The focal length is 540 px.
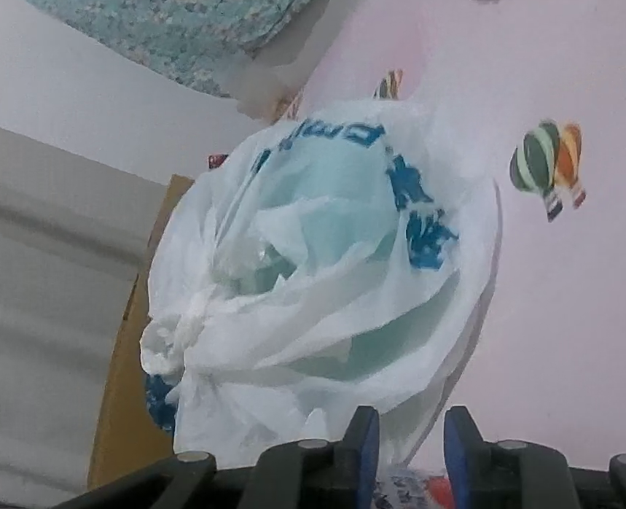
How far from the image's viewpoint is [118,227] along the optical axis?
185.2 cm

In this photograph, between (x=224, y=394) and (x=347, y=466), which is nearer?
(x=347, y=466)

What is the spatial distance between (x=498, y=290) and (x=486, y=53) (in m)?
0.147

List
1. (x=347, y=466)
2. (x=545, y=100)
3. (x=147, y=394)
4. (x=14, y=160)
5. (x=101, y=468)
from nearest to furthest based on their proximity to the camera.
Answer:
(x=347, y=466) < (x=545, y=100) < (x=147, y=394) < (x=101, y=468) < (x=14, y=160)

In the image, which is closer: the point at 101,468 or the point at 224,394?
the point at 224,394

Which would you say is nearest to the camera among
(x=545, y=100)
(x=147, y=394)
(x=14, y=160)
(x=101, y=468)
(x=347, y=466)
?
(x=347, y=466)

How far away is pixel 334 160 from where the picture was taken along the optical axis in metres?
0.228

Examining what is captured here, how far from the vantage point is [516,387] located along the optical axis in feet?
0.564

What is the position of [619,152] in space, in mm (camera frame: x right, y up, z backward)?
(100, 36, -158)

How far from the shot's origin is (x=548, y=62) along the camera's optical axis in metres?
0.214

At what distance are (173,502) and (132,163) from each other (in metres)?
1.937

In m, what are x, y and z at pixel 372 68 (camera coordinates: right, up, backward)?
(0.049, 0.168, -0.471)

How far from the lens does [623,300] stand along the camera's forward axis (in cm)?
13.9

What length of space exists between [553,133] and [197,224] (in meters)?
0.187

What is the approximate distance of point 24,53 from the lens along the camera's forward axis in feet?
5.962

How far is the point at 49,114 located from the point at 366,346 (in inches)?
75.75

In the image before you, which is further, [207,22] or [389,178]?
[207,22]

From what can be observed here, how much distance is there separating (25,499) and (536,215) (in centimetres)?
168.0

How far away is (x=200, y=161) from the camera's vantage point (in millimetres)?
2027

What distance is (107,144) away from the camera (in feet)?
6.046

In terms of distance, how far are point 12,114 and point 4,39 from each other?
401mm

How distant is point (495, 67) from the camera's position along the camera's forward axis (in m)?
0.260

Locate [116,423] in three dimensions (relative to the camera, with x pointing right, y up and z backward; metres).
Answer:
(-0.256, -0.207, -0.643)
